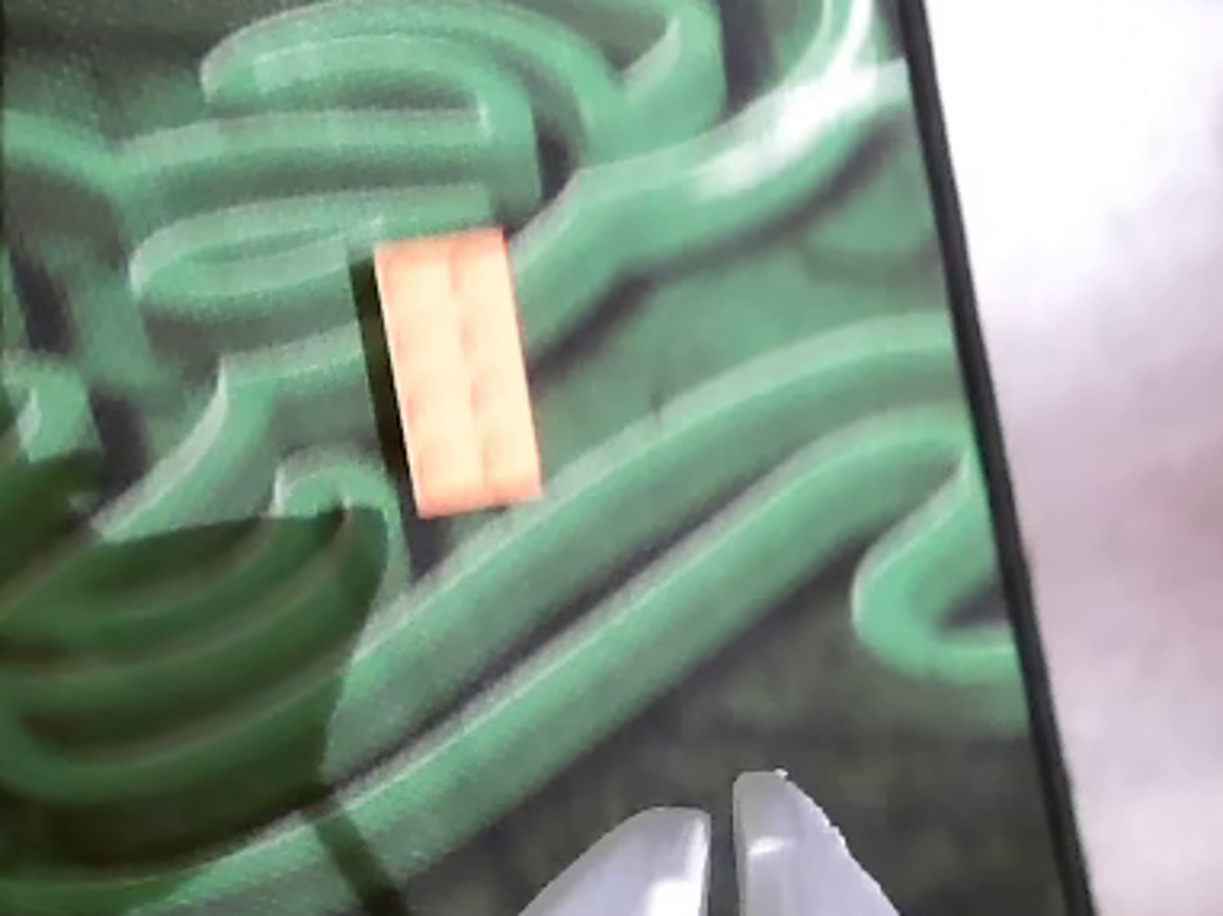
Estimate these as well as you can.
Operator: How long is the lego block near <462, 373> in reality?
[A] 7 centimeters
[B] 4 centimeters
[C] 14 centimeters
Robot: [B]
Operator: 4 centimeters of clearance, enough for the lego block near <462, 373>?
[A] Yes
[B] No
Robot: [A]
